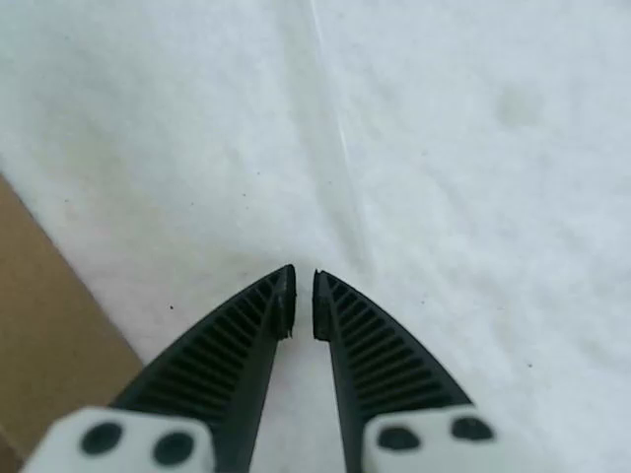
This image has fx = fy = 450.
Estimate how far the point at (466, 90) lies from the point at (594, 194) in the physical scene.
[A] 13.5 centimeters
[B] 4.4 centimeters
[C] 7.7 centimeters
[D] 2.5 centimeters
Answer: B
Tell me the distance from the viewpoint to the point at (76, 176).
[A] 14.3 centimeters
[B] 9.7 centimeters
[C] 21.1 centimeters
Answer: A
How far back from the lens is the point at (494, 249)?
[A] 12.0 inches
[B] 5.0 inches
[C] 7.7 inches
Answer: B
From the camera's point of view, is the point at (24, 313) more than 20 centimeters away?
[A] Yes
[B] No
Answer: B
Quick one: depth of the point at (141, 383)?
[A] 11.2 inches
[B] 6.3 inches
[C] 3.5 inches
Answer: C
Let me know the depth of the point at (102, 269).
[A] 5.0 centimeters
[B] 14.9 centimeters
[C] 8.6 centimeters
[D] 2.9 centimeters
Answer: B
